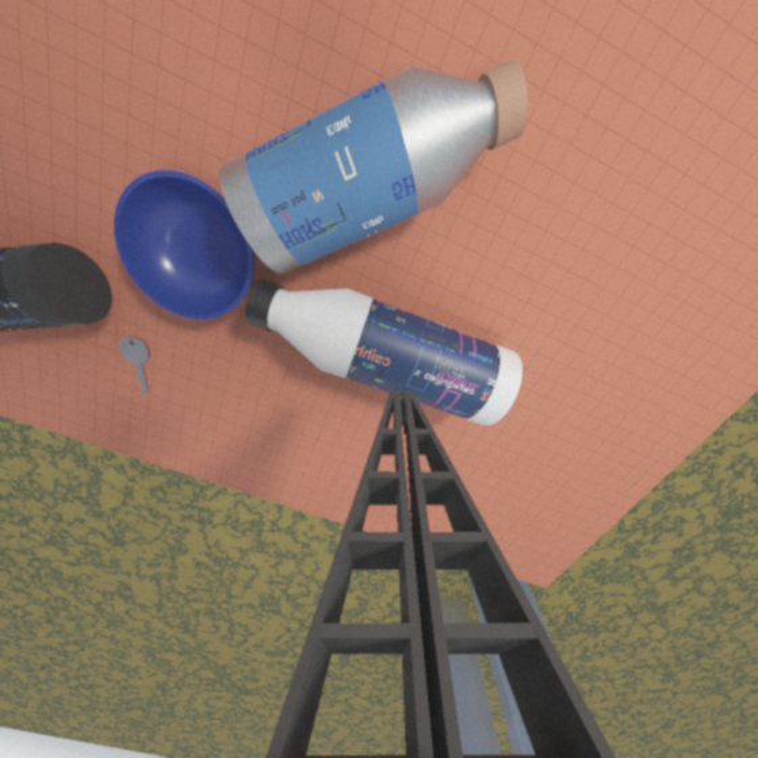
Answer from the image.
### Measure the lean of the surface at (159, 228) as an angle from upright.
46°

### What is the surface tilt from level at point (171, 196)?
53°

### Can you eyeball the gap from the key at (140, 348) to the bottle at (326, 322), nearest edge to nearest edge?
103 mm

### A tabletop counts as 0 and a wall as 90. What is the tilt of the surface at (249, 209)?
1°

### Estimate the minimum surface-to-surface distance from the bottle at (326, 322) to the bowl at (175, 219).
5 mm

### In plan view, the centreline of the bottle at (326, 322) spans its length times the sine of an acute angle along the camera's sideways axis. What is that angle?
73°

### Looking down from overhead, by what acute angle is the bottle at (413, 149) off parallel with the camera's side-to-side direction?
21°

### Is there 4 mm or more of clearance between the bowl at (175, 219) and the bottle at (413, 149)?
yes

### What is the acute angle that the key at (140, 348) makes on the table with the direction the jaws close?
84°

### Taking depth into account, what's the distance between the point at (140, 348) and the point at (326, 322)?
167 mm

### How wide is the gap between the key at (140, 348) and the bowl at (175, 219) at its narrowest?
55 mm

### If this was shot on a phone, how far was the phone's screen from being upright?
66°

